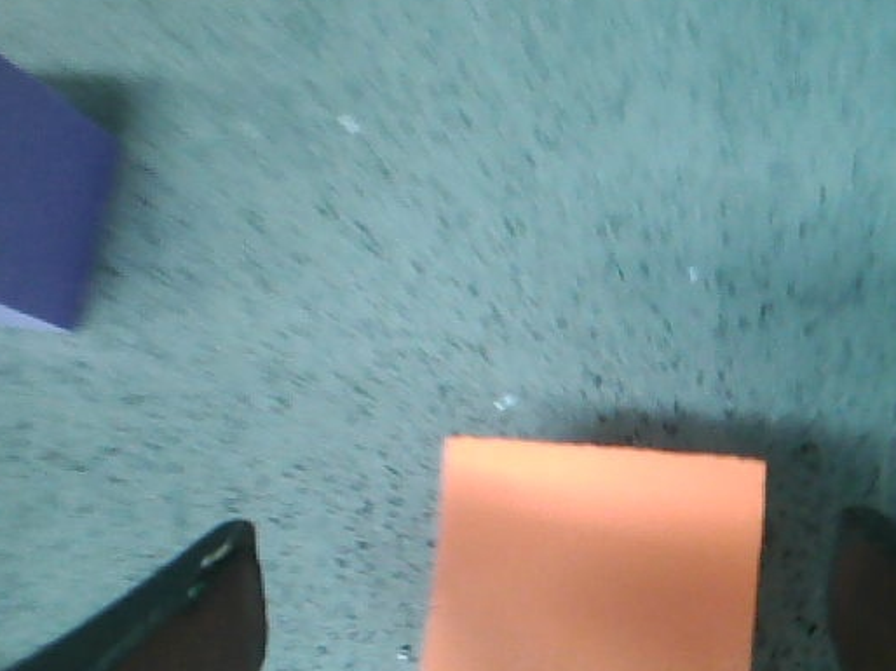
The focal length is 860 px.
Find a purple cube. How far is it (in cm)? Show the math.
Position in the image: (54, 159)
Edge pixels: (54, 93), (54, 328)
Apparent span = 328 − 93 = 235 px
True span ≈ 6.4 cm
Distance from the camera = focal length × true span / apparent span = 860 × 6.4 / 235 = 23.4 cm
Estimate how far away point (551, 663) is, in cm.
14.8
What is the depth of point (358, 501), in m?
0.23
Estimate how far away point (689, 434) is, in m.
0.22
